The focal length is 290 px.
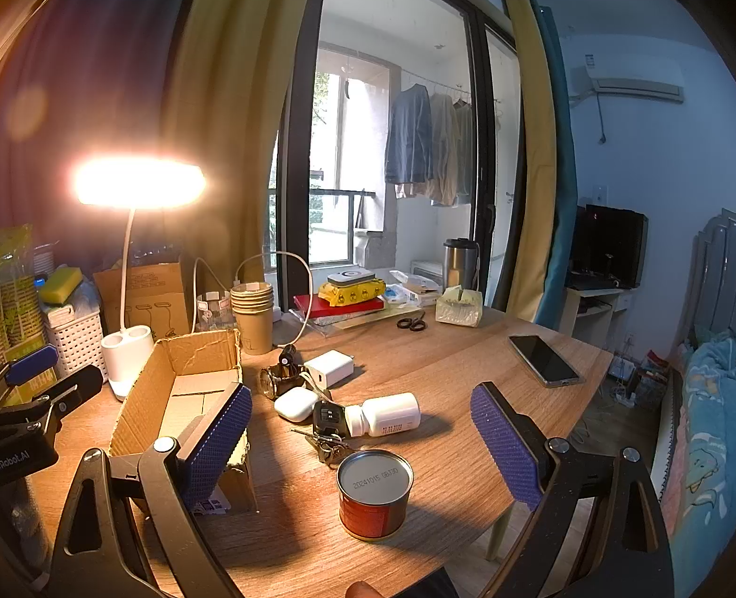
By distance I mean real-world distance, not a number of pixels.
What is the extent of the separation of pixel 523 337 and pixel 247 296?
50.5 cm

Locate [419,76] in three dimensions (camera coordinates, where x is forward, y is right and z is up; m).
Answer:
(1.589, 0.376, 1.572)

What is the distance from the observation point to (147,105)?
309 mm

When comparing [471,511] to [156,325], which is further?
[156,325]

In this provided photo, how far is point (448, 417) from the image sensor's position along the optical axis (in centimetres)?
32.6

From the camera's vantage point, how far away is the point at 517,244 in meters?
1.121

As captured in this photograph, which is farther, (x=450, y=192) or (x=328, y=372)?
(x=450, y=192)

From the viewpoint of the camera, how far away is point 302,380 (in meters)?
0.373

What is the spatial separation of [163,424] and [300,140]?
67.6 cm

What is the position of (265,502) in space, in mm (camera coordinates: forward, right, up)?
(199, -89, -180)

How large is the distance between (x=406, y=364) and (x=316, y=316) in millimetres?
223

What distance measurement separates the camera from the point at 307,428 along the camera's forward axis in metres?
0.306

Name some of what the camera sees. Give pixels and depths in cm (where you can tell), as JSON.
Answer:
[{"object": "lit lamp", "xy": [139, 184], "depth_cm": 22.3}, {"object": "bed", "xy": [709, 418]}, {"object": "tissue pack", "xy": [460, 307], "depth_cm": 58.4}, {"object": "desk", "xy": [460, 366], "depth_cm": 44.1}, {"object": "air cooler", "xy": [636, 86]}, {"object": "phone", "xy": [544, 361], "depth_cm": 41.7}]

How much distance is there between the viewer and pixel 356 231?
98.12 inches

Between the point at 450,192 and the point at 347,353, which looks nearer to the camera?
the point at 347,353

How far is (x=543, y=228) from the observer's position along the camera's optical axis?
0.999 metres

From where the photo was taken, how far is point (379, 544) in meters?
0.167

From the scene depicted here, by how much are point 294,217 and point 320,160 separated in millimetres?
1874
